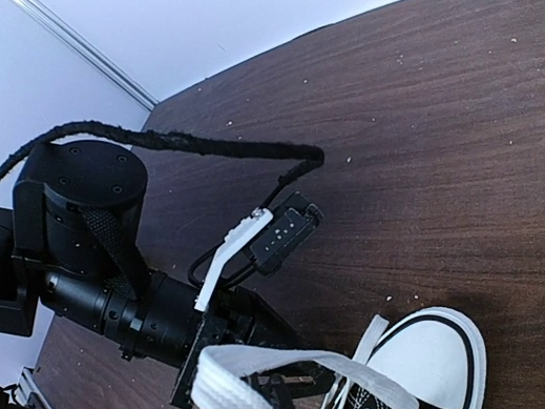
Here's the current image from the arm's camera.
How far away from the viewer does the point at (518, 304) sit?
About 7.5 inches.
Answer this for the image: the point at (417, 75) closer to the camera than the point at (290, 117)? (Y/N)
Y.
Does the camera see the point at (479, 45) at a greater distance than the point at (2, 28)? (Y/N)
N.
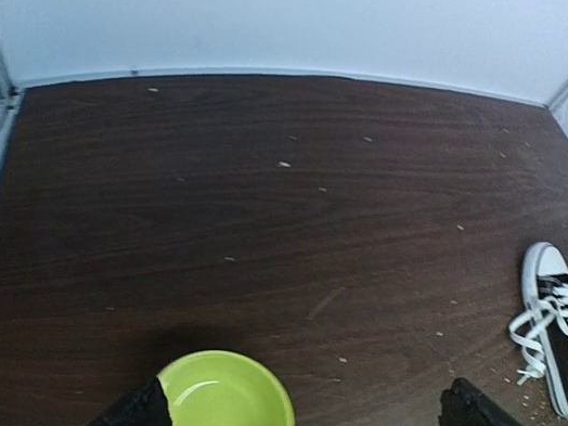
How far away from the viewer does the point at (62, 99) sit?
About 16.6 inches.
Answer this for the image: the point at (325, 219) closer to the camera than the point at (47, 237)? (Y/N)
N.
Does the camera see the point at (352, 170) at a greater distance than the point at (328, 330)? (Y/N)
Y.
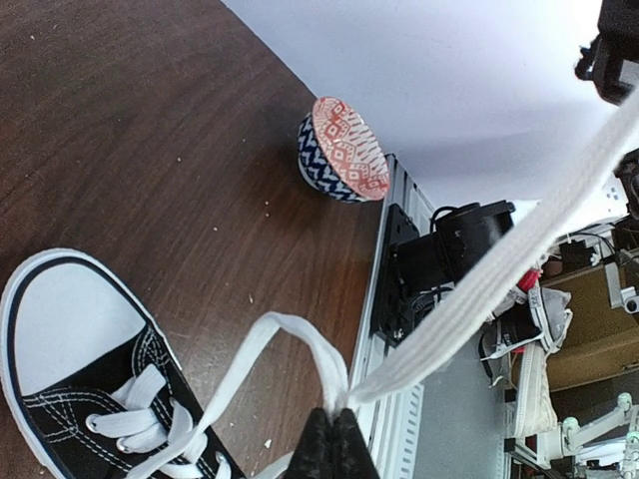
How far away from the viewer does the point at (389, 259) sit?
About 15.3 inches.
Answer this for the image: the point at (248, 192) closer to the camera than the point at (188, 297)? (Y/N)
N.
Does the camera see the point at (467, 237) at a greater distance than the point at (501, 142)? (Y/N)
N.
